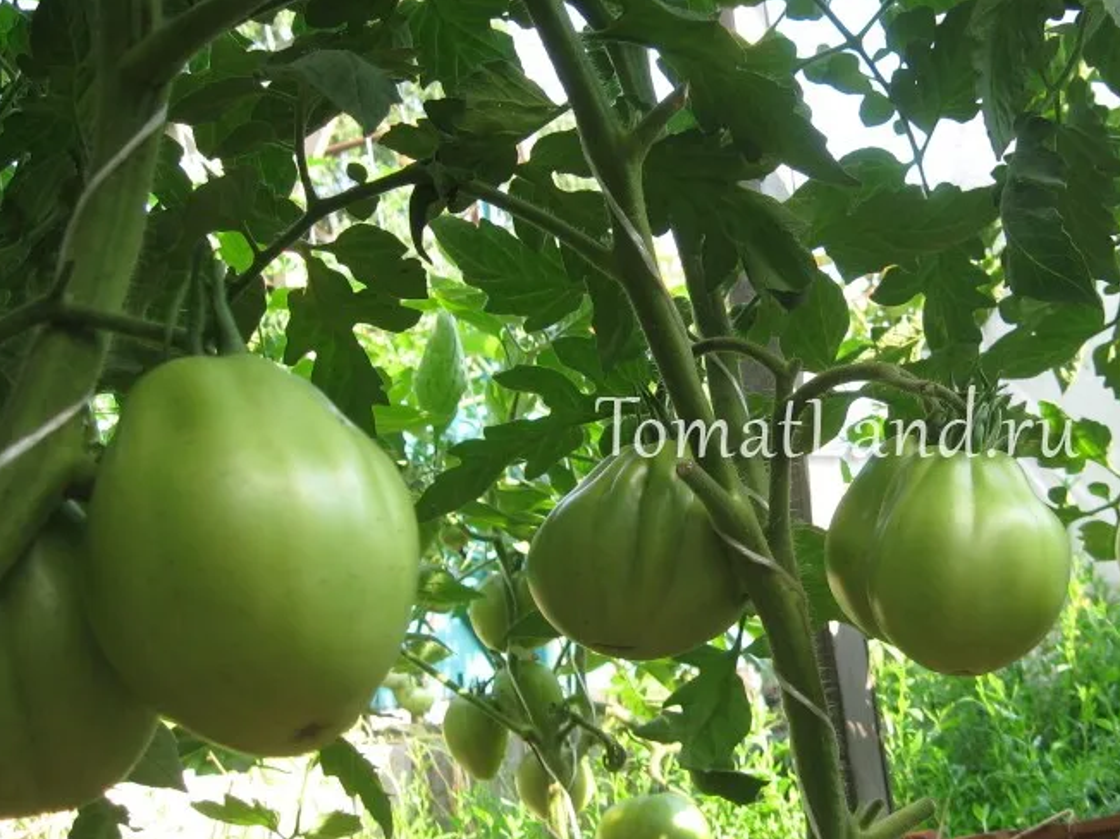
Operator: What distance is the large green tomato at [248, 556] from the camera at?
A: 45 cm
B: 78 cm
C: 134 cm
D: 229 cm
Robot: A: 45 cm
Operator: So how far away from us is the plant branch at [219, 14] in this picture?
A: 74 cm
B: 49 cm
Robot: B: 49 cm
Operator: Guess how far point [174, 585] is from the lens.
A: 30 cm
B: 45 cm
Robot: B: 45 cm
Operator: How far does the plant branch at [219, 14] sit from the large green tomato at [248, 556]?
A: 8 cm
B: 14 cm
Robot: B: 14 cm
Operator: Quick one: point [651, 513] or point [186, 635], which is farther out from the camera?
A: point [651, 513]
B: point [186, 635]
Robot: A: point [651, 513]
